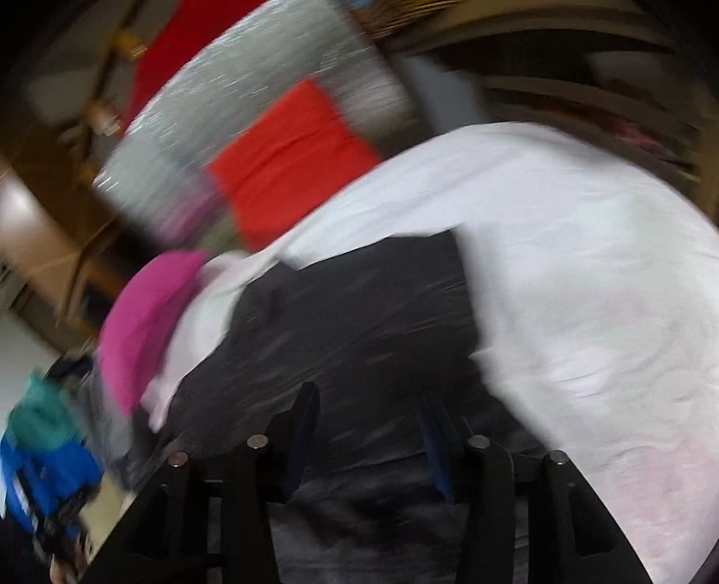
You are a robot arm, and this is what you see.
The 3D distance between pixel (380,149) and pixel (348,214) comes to 45.2cm.
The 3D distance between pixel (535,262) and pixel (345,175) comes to 48.5cm.
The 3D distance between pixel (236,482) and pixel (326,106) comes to 76.0cm.
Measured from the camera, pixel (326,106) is 54.8cm away.
